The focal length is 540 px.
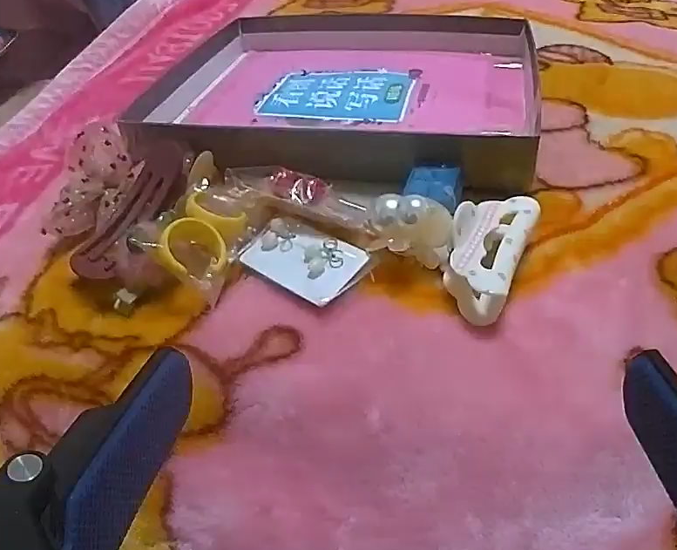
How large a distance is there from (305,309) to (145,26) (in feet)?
1.78

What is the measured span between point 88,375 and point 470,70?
0.39 metres

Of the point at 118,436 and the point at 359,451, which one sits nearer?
the point at 118,436

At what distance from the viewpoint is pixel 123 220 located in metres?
0.31

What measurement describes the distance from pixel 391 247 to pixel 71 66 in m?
0.50

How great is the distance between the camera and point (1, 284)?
0.31m

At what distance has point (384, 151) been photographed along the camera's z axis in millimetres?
320

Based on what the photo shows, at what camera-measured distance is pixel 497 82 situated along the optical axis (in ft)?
1.38

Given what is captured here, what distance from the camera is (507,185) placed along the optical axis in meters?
0.32

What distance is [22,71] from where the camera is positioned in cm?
62.4

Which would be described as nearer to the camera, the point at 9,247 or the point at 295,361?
the point at 295,361

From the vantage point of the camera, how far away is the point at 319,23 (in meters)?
0.50

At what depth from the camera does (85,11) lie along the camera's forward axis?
596 mm

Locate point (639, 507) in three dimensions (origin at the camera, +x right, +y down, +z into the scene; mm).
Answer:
(121, 103, 184)

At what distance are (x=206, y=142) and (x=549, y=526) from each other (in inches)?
12.03

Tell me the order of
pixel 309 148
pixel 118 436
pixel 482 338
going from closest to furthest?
pixel 118 436 → pixel 482 338 → pixel 309 148

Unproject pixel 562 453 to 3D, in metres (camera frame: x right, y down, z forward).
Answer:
(0.091, 0.078, 0.202)

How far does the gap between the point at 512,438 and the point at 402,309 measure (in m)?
0.08

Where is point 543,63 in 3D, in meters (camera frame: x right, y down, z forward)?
(0.191, -0.198, 0.448)

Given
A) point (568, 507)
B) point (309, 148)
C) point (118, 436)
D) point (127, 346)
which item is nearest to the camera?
point (118, 436)

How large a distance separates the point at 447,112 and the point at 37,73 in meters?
0.59

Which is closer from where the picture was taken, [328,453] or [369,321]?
[328,453]

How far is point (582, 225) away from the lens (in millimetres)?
291
